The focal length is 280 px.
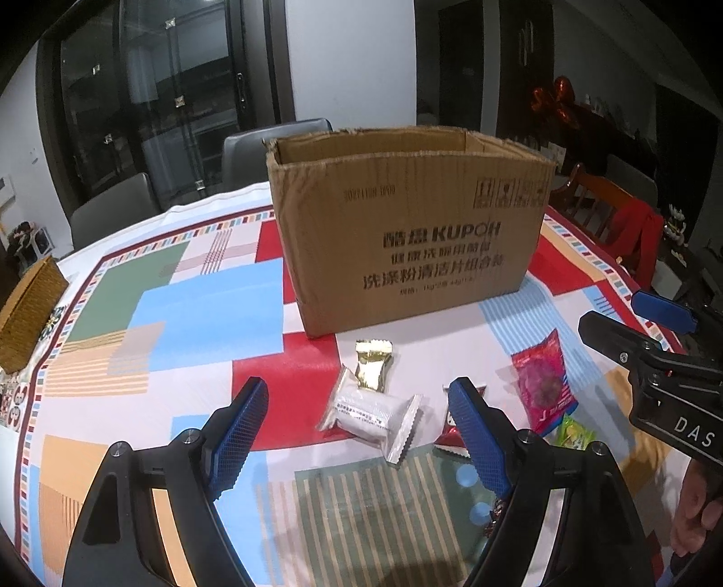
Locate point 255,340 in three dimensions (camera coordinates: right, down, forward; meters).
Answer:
(-0.098, 0.032, 0.250)

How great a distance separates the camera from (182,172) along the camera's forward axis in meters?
1.189

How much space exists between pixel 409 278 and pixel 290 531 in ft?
0.684

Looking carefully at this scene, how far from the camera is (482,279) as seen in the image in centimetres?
24.4

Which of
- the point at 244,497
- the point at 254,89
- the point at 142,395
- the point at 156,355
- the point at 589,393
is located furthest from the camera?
the point at 254,89

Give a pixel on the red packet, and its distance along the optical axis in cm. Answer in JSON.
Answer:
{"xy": [542, 384], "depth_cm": 17.2}

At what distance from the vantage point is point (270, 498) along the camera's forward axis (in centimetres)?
15.0

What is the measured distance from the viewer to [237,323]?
26.7 cm

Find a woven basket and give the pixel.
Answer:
(27, 316)

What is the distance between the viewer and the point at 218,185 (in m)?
1.307

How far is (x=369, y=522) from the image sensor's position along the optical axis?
0.139 m

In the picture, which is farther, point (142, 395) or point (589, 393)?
point (142, 395)

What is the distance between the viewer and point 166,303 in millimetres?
297

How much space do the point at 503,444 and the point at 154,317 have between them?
1.202 feet

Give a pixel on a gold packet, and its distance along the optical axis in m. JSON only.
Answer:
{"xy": [373, 370], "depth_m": 0.212}

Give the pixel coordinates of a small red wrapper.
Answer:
(452,434)

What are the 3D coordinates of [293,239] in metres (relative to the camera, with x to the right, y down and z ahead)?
(-0.042, -0.044, 0.173)

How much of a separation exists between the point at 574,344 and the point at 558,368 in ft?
0.290

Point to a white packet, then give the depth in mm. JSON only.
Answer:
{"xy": [373, 418], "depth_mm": 168}

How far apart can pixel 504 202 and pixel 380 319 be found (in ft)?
0.481

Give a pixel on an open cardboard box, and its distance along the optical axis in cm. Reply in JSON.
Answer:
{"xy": [407, 235], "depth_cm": 19.1}

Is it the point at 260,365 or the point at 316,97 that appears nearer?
the point at 260,365

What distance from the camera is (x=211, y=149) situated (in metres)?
1.149
